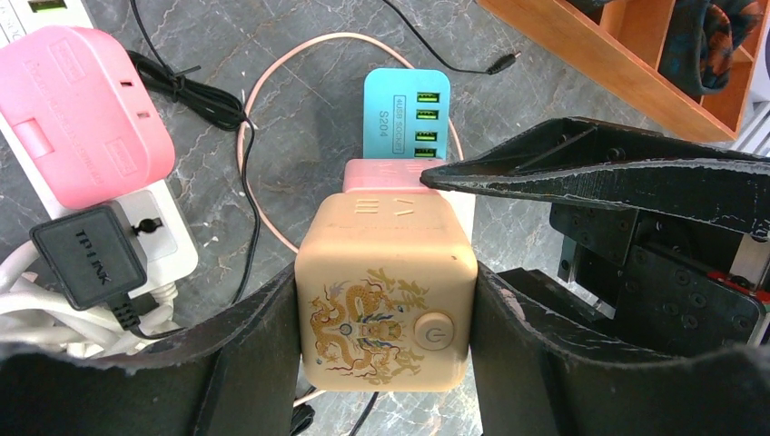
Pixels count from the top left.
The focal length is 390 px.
If the camera fired its flash, would the round power button seen at (x=434, y=327) catch less of that light than the teal USB charger?
No.
Viewed upside down, would the round power button seen at (x=434, y=327) look lower in the photo than the teal USB charger?
No.
Does the teal USB charger fail to be farther from the lens than the round power button seen at (x=434, y=327)?
No.
